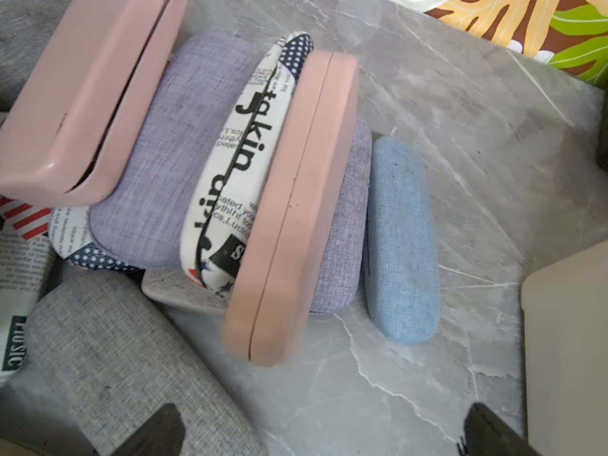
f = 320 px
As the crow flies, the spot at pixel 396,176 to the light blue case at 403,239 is 5 cm.
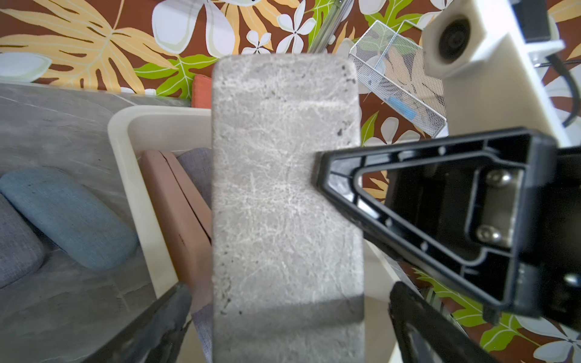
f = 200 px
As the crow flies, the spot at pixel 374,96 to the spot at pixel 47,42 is 71 cm.
